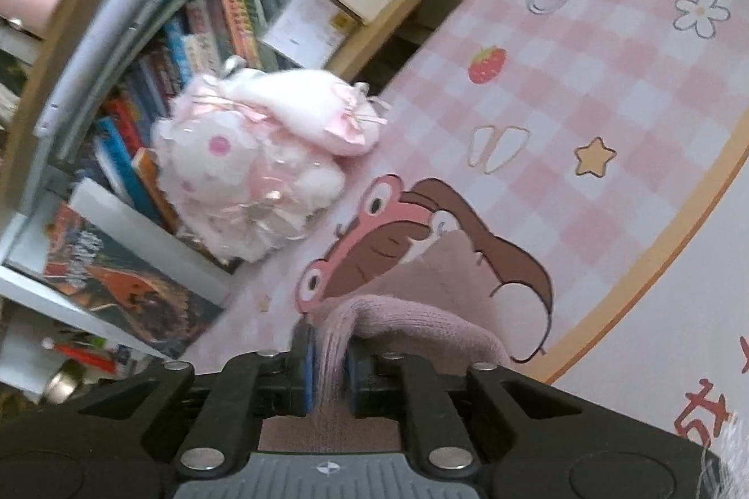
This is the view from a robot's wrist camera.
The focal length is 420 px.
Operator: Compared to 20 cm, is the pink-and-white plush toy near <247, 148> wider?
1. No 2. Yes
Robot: 1
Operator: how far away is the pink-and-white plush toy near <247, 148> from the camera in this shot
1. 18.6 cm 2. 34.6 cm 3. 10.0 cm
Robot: 2
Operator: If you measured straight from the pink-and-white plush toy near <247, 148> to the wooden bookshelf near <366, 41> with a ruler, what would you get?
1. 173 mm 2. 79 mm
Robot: 1
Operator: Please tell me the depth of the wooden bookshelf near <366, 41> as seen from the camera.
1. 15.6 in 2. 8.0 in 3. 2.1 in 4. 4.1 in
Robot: 1
